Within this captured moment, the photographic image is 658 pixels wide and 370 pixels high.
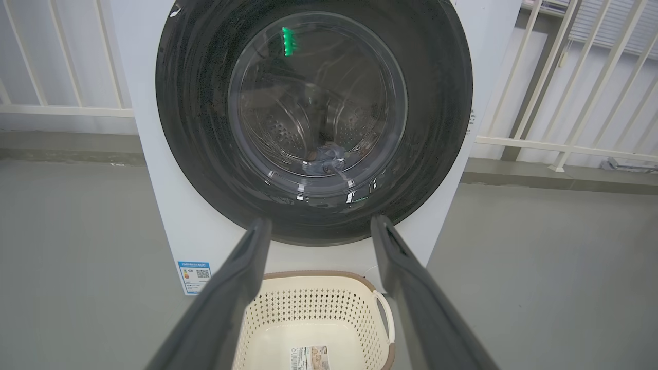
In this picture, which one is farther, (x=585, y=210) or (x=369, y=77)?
(x=585, y=210)

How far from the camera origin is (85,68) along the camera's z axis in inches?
41.86

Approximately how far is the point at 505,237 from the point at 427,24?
34.28 inches

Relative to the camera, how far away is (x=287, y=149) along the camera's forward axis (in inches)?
18.05

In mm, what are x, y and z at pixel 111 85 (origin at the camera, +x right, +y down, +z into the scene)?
(-976, -434, 1100)

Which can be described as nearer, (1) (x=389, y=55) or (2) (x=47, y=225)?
(1) (x=389, y=55)

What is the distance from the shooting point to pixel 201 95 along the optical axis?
351mm

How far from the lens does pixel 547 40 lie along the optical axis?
3.731 feet

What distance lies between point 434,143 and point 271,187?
283mm

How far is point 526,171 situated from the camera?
52.53 inches

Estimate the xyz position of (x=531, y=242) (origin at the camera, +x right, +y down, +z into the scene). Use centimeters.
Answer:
(73.1, 22.1, 87.6)

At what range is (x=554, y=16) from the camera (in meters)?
1.089

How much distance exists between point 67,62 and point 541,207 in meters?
2.180

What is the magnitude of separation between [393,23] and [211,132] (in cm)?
30.0

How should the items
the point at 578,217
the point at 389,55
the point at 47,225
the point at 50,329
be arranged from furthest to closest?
1. the point at 578,217
2. the point at 47,225
3. the point at 50,329
4. the point at 389,55

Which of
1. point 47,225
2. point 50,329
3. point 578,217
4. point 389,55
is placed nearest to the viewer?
point 389,55

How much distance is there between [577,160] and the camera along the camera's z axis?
56.18 inches

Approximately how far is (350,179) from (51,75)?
4.944 feet

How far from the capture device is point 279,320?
1.799ft

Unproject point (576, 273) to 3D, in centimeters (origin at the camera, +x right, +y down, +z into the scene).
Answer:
(78.6, 29.2, 75.6)

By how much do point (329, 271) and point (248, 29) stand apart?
455mm

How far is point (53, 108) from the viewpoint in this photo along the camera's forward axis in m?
1.111

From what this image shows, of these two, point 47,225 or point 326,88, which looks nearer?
point 326,88
